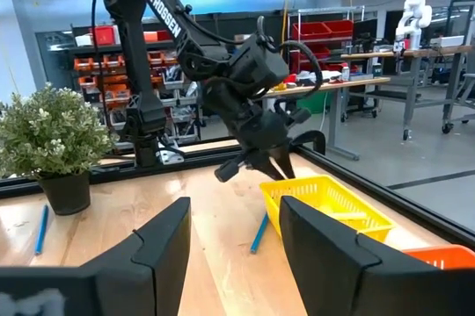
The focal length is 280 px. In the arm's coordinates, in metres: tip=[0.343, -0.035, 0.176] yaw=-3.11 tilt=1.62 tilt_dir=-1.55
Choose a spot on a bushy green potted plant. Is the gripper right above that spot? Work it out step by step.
Bushy green potted plant: pixel (52, 132)
Going straight down, the gripper lands: below the picture
Gap right in the picture: about -0.255 m
Gap up in the picture: about 0.331 m
Picture right, in the arm's axes = (cos(yaw), sin(yaw)) = (cos(-3.11), sin(-3.11)) = (-1.000, -0.032)
Picture up, in the arm's axes = (-sin(yaw), cos(yaw)) = (0.032, -1.000)
Move = gap right * picture right + gap up * picture up = -0.255 * (-1.000, -0.032) + 0.331 * (0.032, -1.000) = (0.266, -0.323) m
New position = tip + move = (0.343, -0.035) + (0.266, -0.323) = (0.609, -0.358) m
Length of the move = sqrt(0.266^2 + (-0.323)^2) = 0.418 m
Lined up (within 0.02 m)? 0.418 >= 0.02, so no
